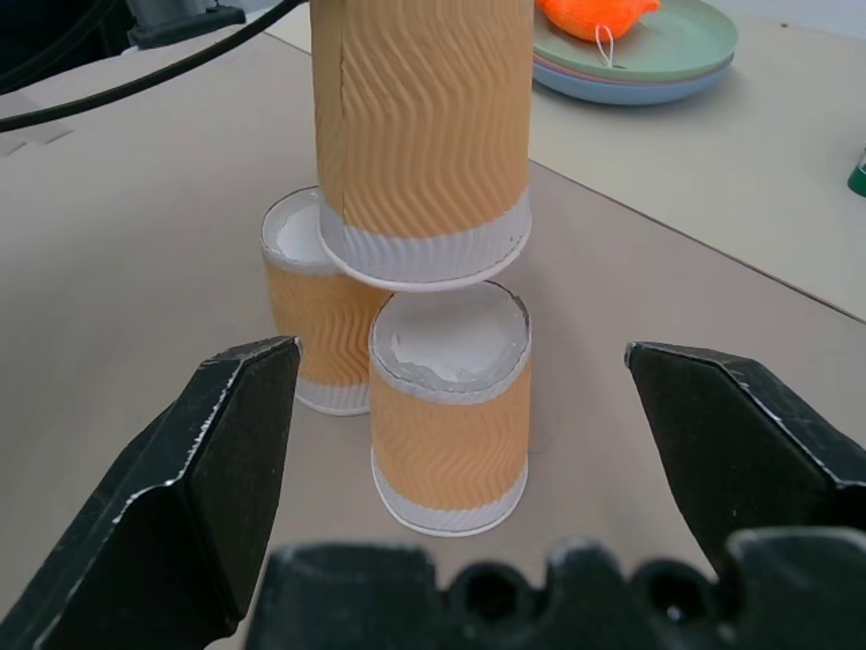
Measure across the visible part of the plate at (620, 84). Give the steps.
Actual size ≈ 13.4 cm
Edge pixels: (542, 84), (710, 86)
Apparent size = √((710 − 542)² + (86 − 84)²) = 168 px
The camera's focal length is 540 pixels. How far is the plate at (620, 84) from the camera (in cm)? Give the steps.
Distance from the camera = focal length × actual size ÷ apparent size = 540 × 13.4 ÷ 168 = 43.1 cm
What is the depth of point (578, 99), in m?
0.453
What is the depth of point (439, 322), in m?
0.171
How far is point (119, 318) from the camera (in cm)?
29.2
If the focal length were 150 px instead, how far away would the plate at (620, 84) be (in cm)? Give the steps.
Distance from the camera = focal length × actual size ÷ apparent size = 150 × 13.4 ÷ 168 = 12.0 cm
